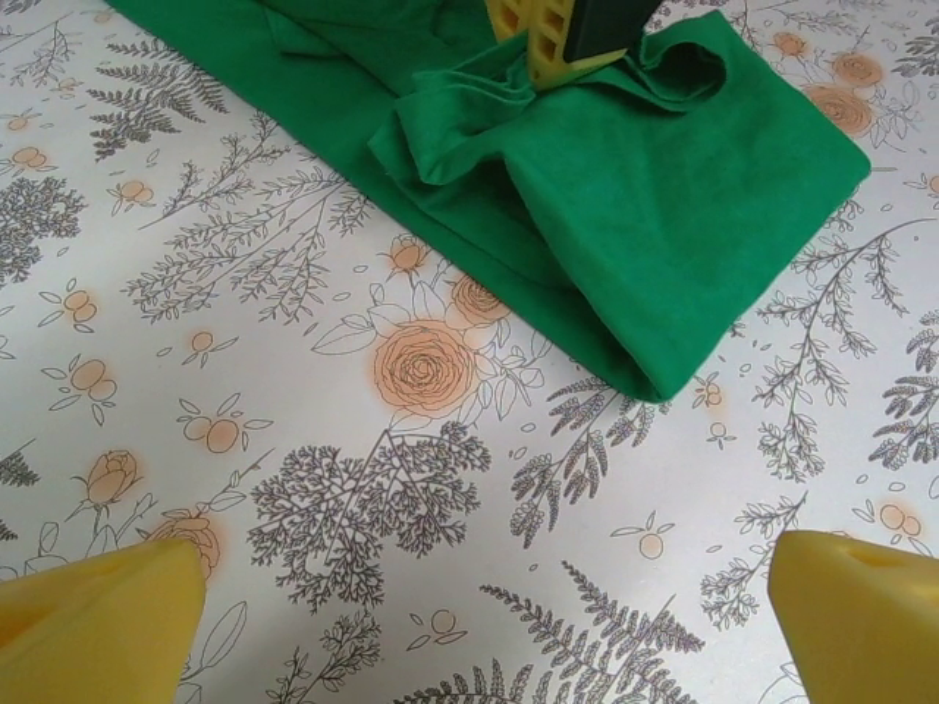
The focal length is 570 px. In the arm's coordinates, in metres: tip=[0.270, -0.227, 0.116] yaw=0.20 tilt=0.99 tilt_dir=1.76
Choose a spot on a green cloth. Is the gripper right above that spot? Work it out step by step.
Green cloth: pixel (627, 204)
Going straight down, the gripper lands at: (478, 624)
Error right in the picture ≈ 0.059 m
Error up in the picture ≈ 0.146 m
Picture right, in the arm's axes = (cos(yaw), sin(yaw)) = (cos(0.20), sin(0.20)) = (0.980, 0.199)
Picture up, in the arm's axes = (-sin(yaw), cos(yaw)) = (-0.199, 0.980)
Move = error right * picture right + error up * picture up = 0.059 * (0.980, 0.199) + 0.146 * (-0.199, 0.980) = (0.029, 0.155) m
Target = tip + move = (0.270, -0.227) + (0.029, 0.155) = (0.299, -0.072) m
Distance to move = sqrt(0.029^2 + 0.155^2) = 0.158 m
Lined up (within 0.02 m)? 0.158 >= 0.02, so no
